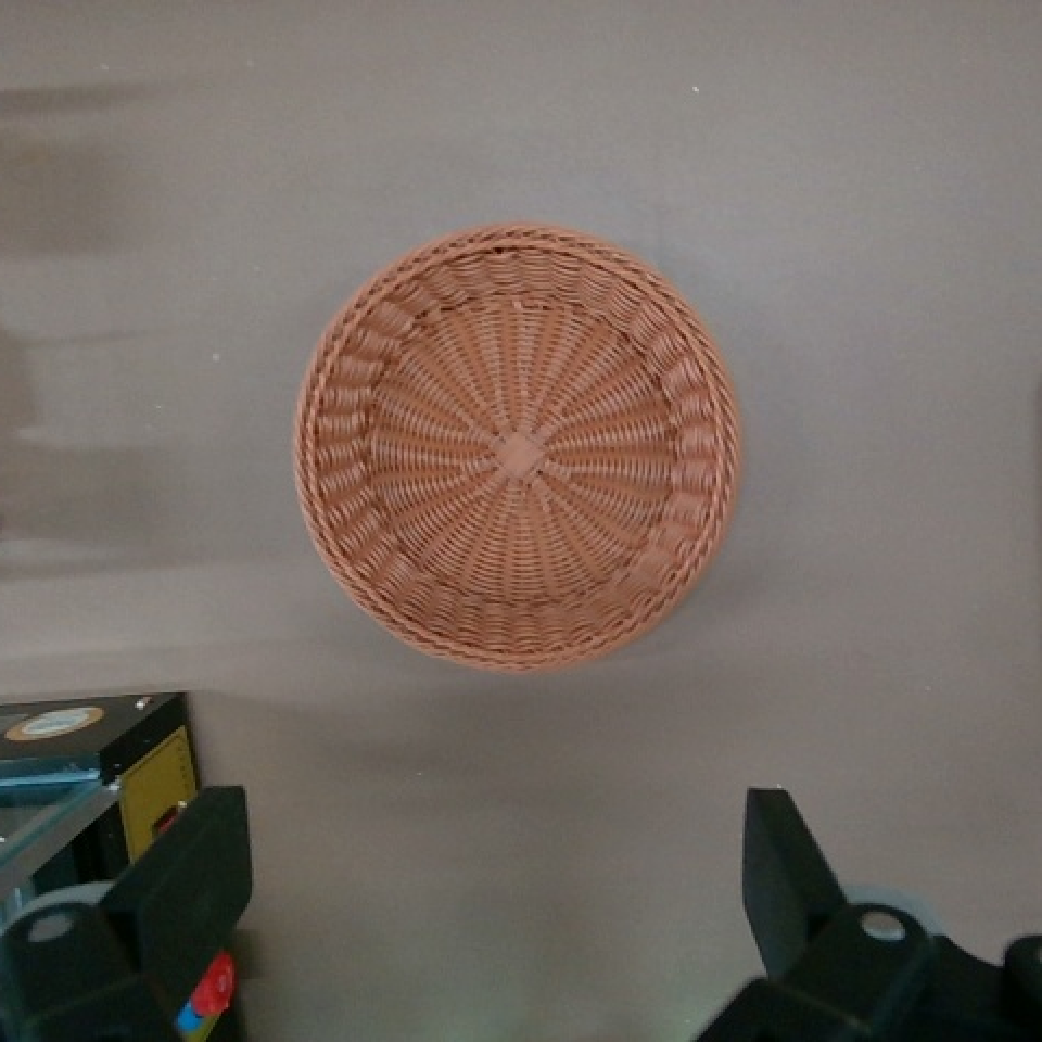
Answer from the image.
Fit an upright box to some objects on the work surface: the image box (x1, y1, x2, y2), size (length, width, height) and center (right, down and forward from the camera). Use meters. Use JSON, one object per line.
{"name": "round wicker basket", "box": [295, 226, 740, 673], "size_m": [0.283, 0.283, 0.054], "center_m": [-0.002, -0.047, 0.582]}

